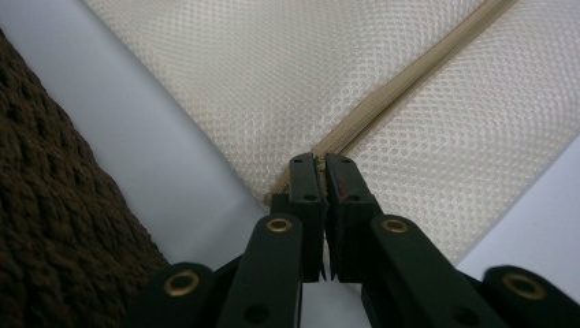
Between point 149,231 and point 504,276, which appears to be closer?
point 504,276

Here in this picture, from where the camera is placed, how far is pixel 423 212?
11.1 centimetres

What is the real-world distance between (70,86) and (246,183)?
0.417 ft

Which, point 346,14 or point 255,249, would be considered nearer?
point 255,249

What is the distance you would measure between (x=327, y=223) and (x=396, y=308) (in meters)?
0.031

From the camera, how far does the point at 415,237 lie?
0.213 feet

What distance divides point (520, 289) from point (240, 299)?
0.050 meters

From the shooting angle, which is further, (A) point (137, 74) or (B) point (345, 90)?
(A) point (137, 74)

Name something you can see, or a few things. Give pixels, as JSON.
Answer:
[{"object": "basket wall", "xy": [54, 226]}]

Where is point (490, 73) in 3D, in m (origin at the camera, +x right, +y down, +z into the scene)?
(0.098, -0.044, 0.142)

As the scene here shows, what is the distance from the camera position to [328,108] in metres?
0.127

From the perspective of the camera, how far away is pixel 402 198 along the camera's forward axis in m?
0.113

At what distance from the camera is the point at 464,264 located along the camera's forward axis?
107 mm

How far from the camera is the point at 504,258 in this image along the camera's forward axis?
0.125 metres

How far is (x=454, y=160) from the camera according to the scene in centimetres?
11.8

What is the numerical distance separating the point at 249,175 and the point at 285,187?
0.019 m

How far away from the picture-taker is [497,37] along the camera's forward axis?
156 mm

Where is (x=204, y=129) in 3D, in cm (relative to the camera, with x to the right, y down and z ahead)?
(-4.1, -1.7, 14.5)
